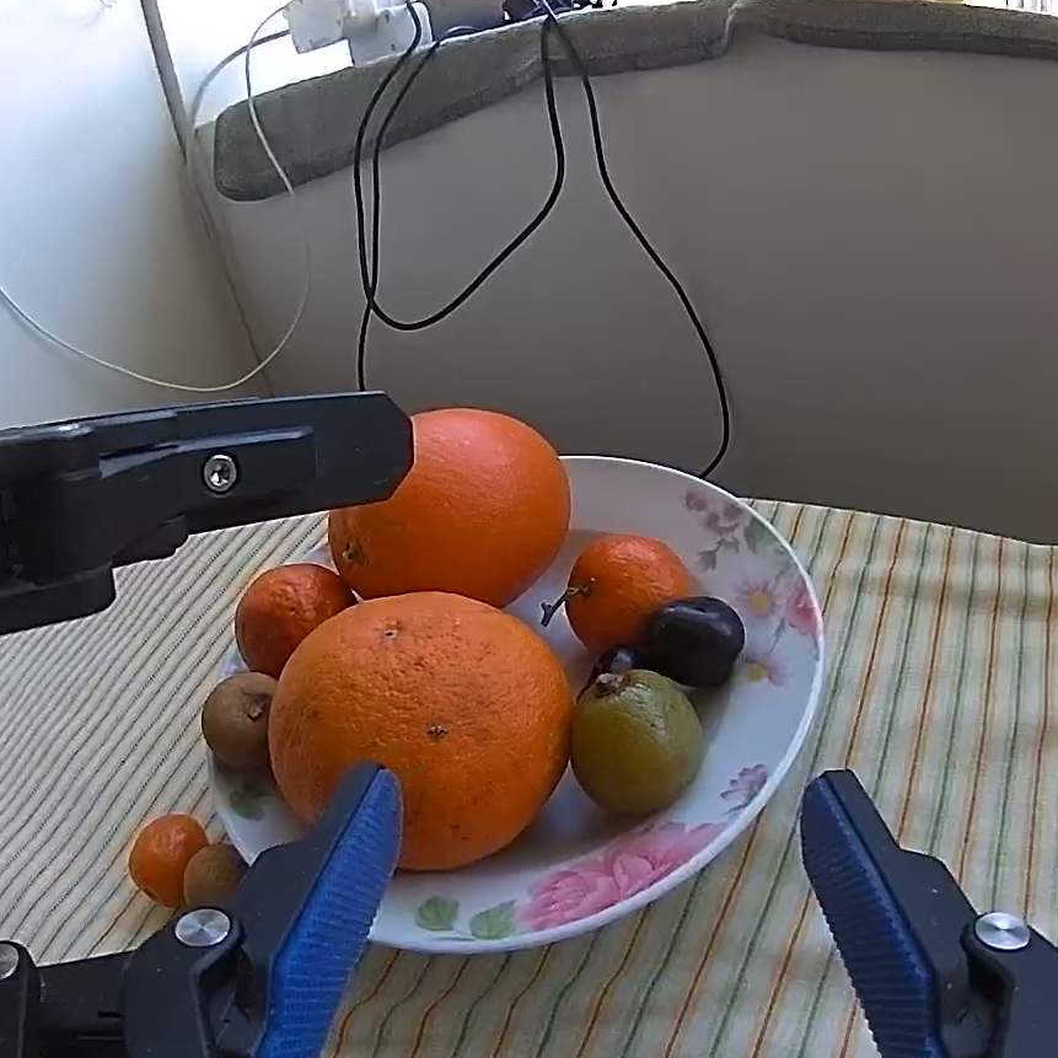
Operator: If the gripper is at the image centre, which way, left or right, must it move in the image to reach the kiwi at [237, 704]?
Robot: left
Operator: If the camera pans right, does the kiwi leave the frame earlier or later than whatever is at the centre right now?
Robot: earlier
